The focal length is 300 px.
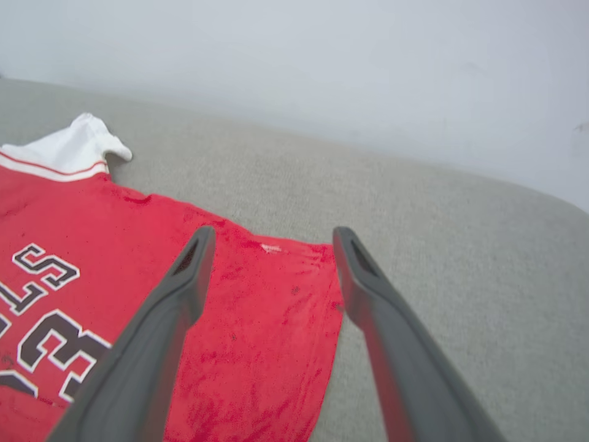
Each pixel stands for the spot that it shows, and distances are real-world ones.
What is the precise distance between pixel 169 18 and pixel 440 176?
0.55 m

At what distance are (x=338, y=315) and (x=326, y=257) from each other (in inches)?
2.03

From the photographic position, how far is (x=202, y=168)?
13.99 inches

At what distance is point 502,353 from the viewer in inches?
9.72

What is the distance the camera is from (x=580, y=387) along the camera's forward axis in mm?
237

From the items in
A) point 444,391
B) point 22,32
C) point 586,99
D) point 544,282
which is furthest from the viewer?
point 22,32

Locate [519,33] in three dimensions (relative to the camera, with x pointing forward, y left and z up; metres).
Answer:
(0.424, -0.311, 0.260)

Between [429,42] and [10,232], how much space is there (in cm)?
59.2

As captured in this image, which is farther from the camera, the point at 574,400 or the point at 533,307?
the point at 533,307

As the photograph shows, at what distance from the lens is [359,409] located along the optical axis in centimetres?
21.2

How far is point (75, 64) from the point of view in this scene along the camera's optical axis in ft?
2.24

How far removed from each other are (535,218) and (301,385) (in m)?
0.33

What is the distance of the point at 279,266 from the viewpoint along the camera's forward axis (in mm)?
268

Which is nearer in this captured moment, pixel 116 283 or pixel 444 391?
pixel 444 391

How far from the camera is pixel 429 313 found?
26.1 cm

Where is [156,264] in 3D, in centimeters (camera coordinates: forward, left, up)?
(26.0, 12.3, -3.8)

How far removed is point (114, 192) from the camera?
0.31 metres

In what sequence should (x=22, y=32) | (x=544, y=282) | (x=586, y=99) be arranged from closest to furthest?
(x=544, y=282)
(x=586, y=99)
(x=22, y=32)

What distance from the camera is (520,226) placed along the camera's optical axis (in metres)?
0.35

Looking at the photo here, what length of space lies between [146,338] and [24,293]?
0.26 meters

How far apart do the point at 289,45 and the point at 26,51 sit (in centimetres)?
73.5

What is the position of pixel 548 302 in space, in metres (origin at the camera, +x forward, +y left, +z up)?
(0.283, -0.229, -0.074)
